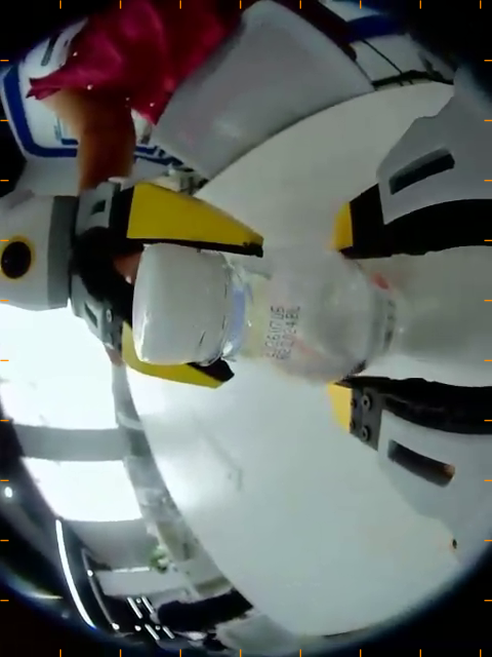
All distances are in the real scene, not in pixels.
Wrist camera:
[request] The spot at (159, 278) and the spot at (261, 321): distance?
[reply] 33 mm.
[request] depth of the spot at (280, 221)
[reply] 261 mm.
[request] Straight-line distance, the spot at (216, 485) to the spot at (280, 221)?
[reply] 510 mm.
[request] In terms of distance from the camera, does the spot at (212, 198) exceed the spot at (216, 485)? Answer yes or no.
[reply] Yes.
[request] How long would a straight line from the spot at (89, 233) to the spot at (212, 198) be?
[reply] 409 mm.
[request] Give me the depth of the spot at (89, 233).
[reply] 99 mm.
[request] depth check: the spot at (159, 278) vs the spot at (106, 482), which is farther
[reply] The spot at (106, 482).
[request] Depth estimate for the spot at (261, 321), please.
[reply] 68 mm.
